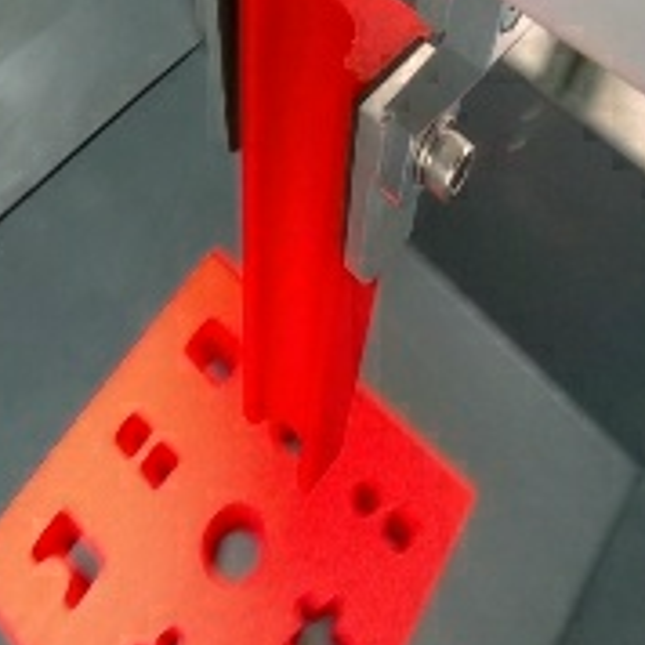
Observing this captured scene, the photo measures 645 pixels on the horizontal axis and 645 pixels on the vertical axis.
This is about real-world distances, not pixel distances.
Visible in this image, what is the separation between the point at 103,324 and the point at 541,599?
14.31 inches

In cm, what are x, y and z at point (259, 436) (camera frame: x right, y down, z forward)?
(-4.3, 5.7, 38.0)

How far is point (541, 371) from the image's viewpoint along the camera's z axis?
47.0 cm

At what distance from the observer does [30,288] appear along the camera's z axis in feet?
1.509

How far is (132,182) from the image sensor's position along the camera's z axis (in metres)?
0.506

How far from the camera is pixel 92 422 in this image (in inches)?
14.69

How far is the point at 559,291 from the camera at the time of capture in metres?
0.430

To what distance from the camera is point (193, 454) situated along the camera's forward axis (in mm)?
371

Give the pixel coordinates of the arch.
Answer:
(295, 190)

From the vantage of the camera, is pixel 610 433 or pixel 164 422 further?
pixel 610 433

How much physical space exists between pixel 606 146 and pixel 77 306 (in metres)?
0.403

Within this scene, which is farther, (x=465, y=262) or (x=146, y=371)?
(x=465, y=262)

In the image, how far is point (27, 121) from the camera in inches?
18.97

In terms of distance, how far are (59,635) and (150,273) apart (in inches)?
8.87

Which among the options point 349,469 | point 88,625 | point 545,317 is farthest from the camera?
point 545,317

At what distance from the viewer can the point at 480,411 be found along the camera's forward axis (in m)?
0.454

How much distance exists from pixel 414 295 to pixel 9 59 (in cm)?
38.7

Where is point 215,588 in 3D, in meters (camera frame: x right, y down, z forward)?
(-0.065, 0.121, 0.344)
